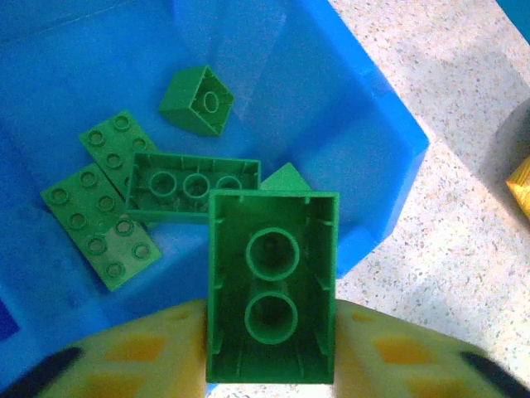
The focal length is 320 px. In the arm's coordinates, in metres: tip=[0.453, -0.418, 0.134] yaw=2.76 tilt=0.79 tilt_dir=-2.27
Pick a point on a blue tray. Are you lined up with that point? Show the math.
Blue tray: pixel (317, 108)
Spot straight below the gripper: (269, 317)
Error right in the picture ≈ 0.033 m
Error up in the picture ≈ 0.091 m
Picture right, in the arm's axes = (cos(yaw), sin(yaw)) = (cos(2.76), sin(2.76)) = (-0.928, 0.372)
Picture up, in the arm's axes = (-sin(yaw), cos(yaw)) = (-0.372, -0.928)
Move = error right * picture right + error up * picture up = 0.033 * (-0.928, 0.372) + 0.091 * (-0.372, -0.928) = (-0.064, -0.072) m
Goal = tip + move = (0.453, -0.418) + (-0.064, -0.072) = (0.389, -0.490) m
Distance to move = sqrt((-0.064)^2 + (-0.072)^2) = 0.096 m
Lined up (within 0.02 m)? 0.096 >= 0.02, so no
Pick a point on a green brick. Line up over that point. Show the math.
Green brick: pixel (85, 203)
Spot straight below the gripper: (269, 317)
Error right in the picture ≈ -0.075 m
Error up in the picture ≈ 0.050 m
Picture right, in the arm's axes = (cos(yaw), sin(yaw)) = (cos(2.76), sin(2.76)) = (-0.928, 0.372)
Picture up, in the arm's axes = (-sin(yaw), cos(yaw)) = (-0.372, -0.928)
Move = error right * picture right + error up * picture up = -0.075 * (-0.928, 0.372) + 0.050 * (-0.372, -0.928) = (0.051, -0.074) m
Goal = tip + move = (0.453, -0.418) + (0.051, -0.074) = (0.504, -0.492) m
Distance to move = sqrt(0.051^2 + (-0.074)^2) = 0.090 m
Lined up before the move (within 0.02 m)? 0.090 >= 0.02, so no
